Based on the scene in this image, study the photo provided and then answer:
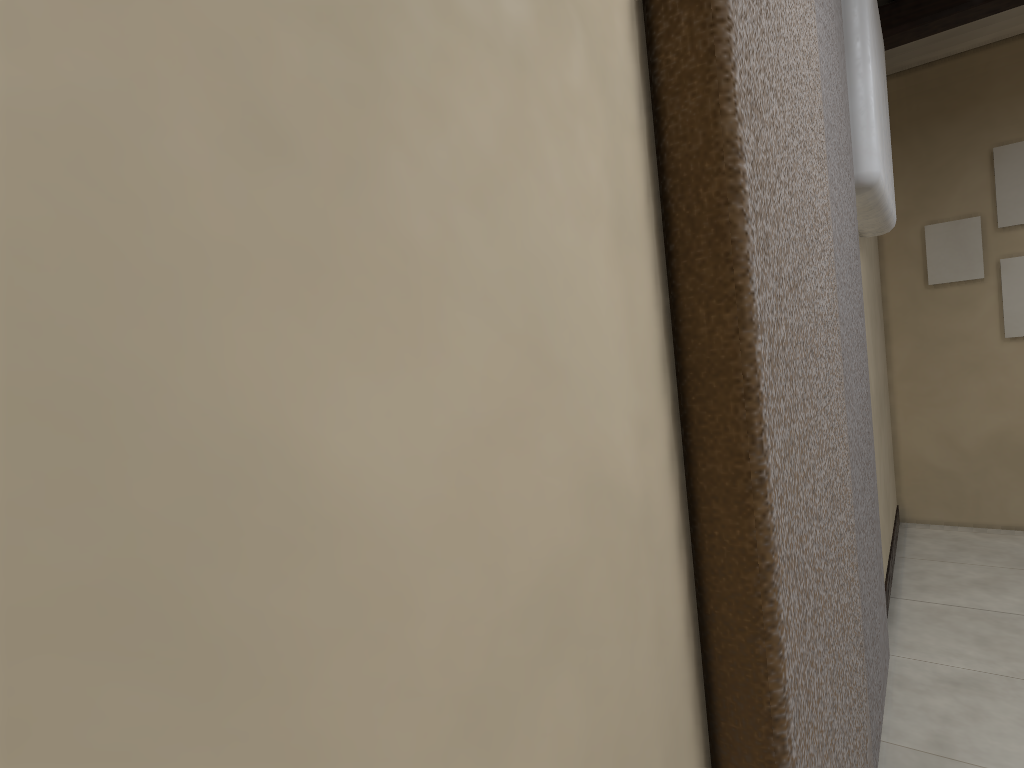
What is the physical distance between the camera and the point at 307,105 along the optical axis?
0.928 feet

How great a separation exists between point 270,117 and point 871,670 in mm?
1627

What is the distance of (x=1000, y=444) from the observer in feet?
11.871

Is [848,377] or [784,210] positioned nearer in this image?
[784,210]

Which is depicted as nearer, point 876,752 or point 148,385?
point 148,385

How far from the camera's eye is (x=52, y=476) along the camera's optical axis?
0.633ft

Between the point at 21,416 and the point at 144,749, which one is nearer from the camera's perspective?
the point at 21,416

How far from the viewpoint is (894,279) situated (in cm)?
385.3

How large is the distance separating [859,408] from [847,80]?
1.052 m

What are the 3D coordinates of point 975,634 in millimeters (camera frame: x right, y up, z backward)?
(2014, -1088, -2508)

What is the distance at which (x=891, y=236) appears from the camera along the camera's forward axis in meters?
3.839

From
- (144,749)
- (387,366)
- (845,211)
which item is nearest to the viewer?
(144,749)

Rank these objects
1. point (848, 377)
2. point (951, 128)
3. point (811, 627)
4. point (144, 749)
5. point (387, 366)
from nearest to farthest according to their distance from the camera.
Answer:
point (144, 749)
point (387, 366)
point (811, 627)
point (848, 377)
point (951, 128)

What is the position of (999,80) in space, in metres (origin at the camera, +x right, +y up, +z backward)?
(2.918, 1.817, -3.455)

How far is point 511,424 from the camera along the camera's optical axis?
1.327 ft

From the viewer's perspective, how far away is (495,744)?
371 mm

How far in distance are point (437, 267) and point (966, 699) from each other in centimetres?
271.9

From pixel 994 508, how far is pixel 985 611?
1328 mm

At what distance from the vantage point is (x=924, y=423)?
3835 mm

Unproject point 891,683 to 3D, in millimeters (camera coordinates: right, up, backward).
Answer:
(1467, -1158, -2231)

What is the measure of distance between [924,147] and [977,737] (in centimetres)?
340.5

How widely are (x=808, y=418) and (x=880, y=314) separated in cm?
347.7

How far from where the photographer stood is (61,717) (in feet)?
0.628
